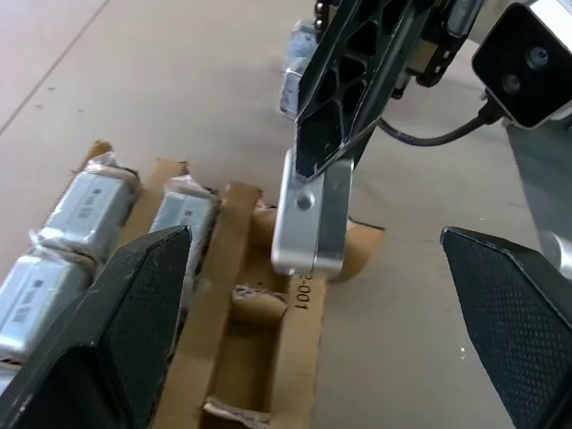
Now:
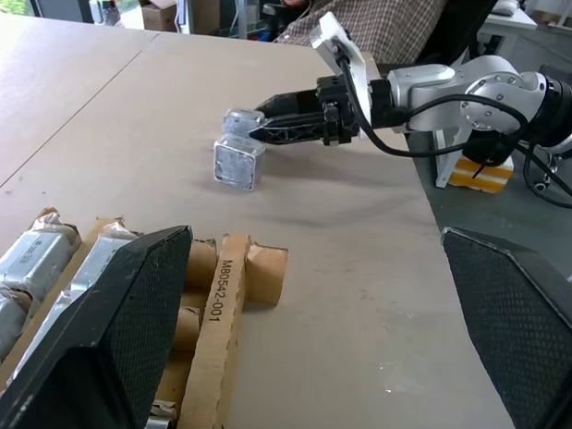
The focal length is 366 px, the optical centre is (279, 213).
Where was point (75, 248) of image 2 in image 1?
[135, 197]
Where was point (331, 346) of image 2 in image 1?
[410, 332]
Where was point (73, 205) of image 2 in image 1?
[119, 130]
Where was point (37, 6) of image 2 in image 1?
out of view
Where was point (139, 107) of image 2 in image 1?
[184, 3]
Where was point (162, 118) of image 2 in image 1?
[213, 22]
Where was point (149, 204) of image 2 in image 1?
[206, 138]
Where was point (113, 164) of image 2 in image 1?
[160, 79]
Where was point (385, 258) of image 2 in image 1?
hidden
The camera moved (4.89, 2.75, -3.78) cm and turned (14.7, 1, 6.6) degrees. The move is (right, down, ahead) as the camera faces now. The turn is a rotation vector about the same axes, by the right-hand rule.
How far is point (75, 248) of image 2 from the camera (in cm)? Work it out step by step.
Match in image 1: (135, 197)
Lens distortion: small
Without the rotation = (135, 197) rotated by (-14.7, -1, -6.6) degrees = (128, 310)
Shift in y = 310 - 248 = 62 px
Pixels from centre = 310 - 213 = 97 px
Depth = (focal length * move down - pixels from centre * move ahead) / shift = (366 * 2.75 - 97 * (-3.78)) / 62 = (1006.5 - (-366.66)) / 62 = 1373.16 / 62 = 22.1 cm
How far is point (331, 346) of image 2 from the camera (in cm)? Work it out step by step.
Match in image 1: (410, 332)
Lens distortion: small
Without the rotation = (410, 332) rotated by (-14.7, -1, -6.6) degrees = (438, 428)
Shift in x = 438 - 331 = 107 px
Pixels from centre = 438 - 279 = 159 px
Depth = (focal length * move right - pixels from centre * move ahead) / shift = (366 * 4.89 - 159 * (-3.78)) / 107 = (1789.74 - (-601.02)) / 107 = 2390.76 / 107 = 22.3 cm
